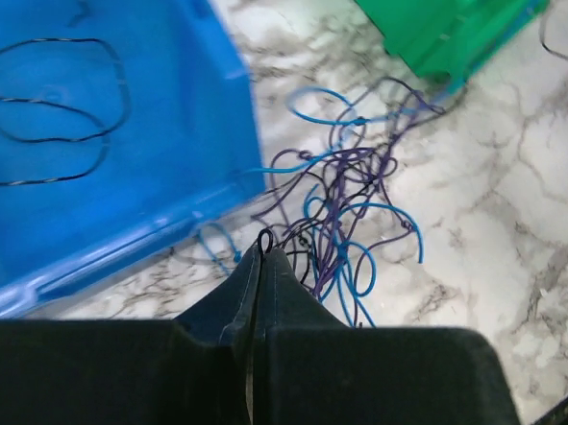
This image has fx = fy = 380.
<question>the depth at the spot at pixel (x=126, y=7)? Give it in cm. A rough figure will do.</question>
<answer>That's 24cm.</answer>
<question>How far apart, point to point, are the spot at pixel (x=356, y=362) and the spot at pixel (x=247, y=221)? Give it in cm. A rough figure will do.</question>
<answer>About 21cm apart.</answer>
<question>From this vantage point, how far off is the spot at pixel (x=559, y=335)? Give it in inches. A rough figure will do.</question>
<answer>I'd estimate 11in.</answer>
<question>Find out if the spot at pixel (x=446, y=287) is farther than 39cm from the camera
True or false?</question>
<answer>False</answer>
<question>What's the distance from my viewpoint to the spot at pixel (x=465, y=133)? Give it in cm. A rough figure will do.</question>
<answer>Roughly 30cm from the viewpoint.</answer>
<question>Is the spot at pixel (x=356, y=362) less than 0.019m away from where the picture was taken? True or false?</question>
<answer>False</answer>
